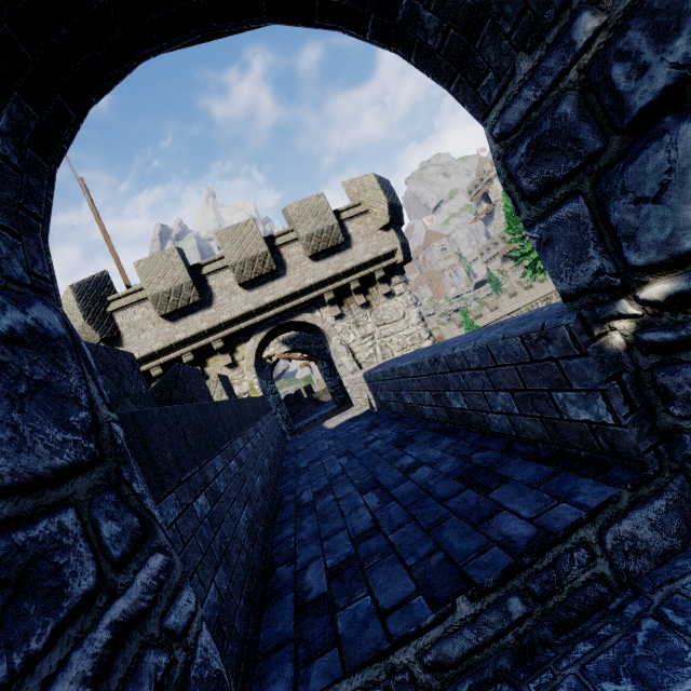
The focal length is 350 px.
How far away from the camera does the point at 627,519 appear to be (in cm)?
200

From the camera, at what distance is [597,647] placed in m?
1.73

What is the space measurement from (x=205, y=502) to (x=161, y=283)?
31.7ft

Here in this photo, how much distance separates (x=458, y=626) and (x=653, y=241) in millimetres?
2184

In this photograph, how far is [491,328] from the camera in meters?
3.85

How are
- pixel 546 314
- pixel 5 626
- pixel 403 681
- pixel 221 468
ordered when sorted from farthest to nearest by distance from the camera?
pixel 221 468, pixel 546 314, pixel 403 681, pixel 5 626

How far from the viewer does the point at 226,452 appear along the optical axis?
372 cm

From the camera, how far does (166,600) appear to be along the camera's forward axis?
1.54 meters

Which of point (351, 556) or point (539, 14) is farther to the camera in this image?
point (351, 556)

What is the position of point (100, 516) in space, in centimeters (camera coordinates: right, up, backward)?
(-98, -68, -138)

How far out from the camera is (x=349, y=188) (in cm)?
1255

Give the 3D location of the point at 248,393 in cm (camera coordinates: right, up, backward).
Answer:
(-319, -159, -1141)

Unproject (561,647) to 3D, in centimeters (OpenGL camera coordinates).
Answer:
(113, -158, -181)

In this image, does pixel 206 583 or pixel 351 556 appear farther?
pixel 351 556

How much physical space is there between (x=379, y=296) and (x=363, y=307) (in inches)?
28.9

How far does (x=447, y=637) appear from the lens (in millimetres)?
1777

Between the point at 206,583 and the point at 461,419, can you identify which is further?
the point at 461,419

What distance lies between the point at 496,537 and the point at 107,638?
203 cm

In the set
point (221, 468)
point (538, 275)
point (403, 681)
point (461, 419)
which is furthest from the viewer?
point (538, 275)

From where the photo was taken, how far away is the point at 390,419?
7082 millimetres

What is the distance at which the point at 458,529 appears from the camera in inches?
94.3

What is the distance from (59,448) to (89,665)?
0.72 meters

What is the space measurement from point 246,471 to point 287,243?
29.8ft
